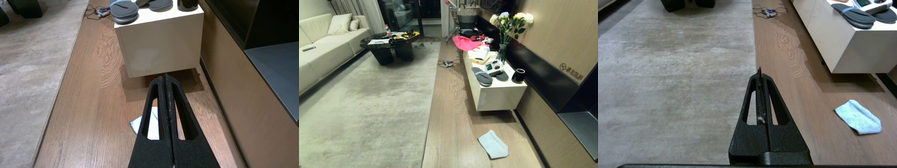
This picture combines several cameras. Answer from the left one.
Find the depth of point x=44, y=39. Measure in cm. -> 157.9 cm or so.
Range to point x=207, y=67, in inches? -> Around 39.3 in.
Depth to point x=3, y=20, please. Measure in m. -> 1.846 m or so.
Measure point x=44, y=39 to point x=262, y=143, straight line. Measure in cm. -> ~173.2 cm
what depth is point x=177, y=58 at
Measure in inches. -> Its depth is about 35.7 in.
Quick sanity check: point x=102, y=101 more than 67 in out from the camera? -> No
